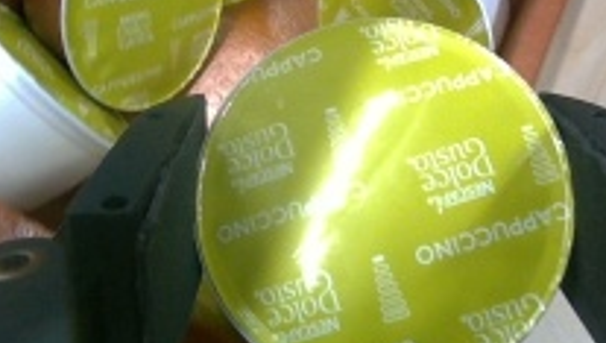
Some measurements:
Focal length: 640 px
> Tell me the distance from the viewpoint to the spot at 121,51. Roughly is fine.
15 cm
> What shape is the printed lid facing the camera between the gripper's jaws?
It is round.
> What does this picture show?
A dark gripper holds a shiny yellow-green Nescafé Dolce Gusto cappuccino capsule, with more capsules behind it.
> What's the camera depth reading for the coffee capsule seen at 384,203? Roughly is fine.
8 cm
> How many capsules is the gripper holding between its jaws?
It is holding one capsule.
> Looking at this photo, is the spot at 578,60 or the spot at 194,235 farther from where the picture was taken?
the spot at 578,60
